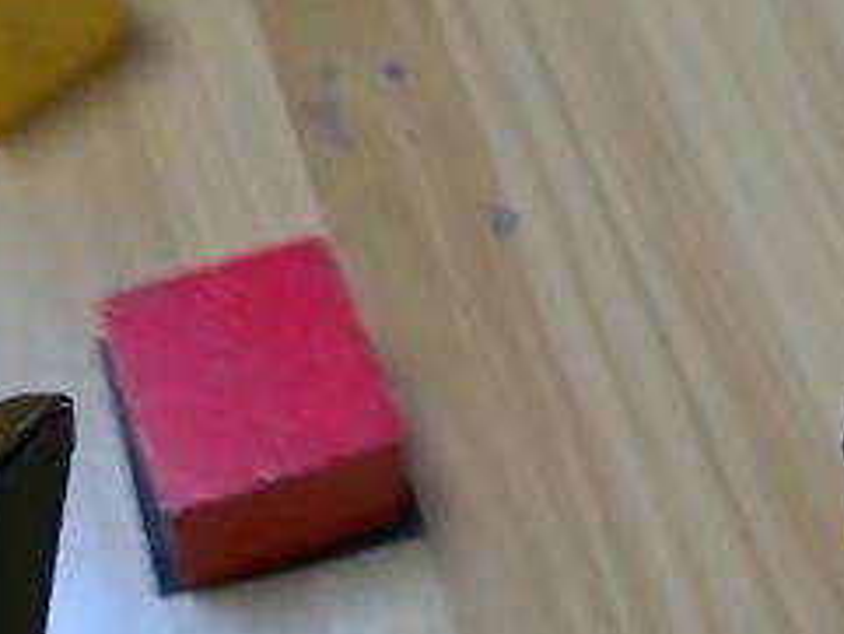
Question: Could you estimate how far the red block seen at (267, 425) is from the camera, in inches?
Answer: 8.5 inches.

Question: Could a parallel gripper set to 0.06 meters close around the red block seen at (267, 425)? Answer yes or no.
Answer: Yes.

